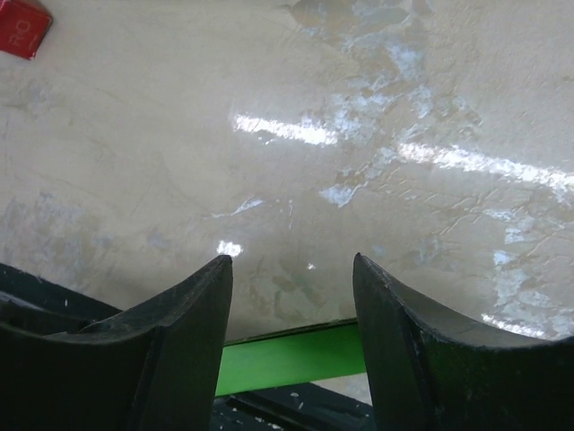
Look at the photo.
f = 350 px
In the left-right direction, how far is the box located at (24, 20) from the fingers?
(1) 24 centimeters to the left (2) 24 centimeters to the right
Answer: 1
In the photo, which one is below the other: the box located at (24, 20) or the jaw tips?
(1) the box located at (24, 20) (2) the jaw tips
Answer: 2
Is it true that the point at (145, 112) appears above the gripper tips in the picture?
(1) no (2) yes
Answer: 2
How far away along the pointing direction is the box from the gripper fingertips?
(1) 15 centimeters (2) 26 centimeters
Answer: 2
